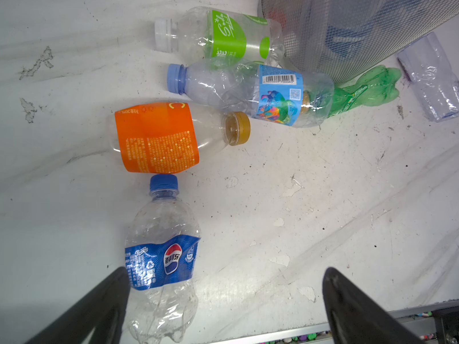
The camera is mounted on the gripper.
### Moving the orange-labelled bottle at (x=157, y=137) away from the photo's centre by pushing: which side is the pusher on, left or right?
right

### To push the blue-capped bottle at (x=256, y=92) toward the crushed blue-labelled bottle at (x=163, y=256), which side of the blue-capped bottle at (x=256, y=92) does my hand go on, left or right, from the camera's view?
right

### From the camera's view, the space between the crushed blue-labelled bottle at (x=163, y=256) and the blue-capped bottle at (x=256, y=92) lies on which side of the crushed blue-labelled bottle at (x=163, y=256), right or left?
right

### Could a small leftward step, from the camera's view, help line the gripper up with the orange-labelled bottle at (x=157, y=137)?
yes

### With y measured downward from the top of the image, whose center has the higher y number, the blue-capped bottle at (x=256, y=92) or the green-labelled bottle at (x=220, y=36)?
the blue-capped bottle

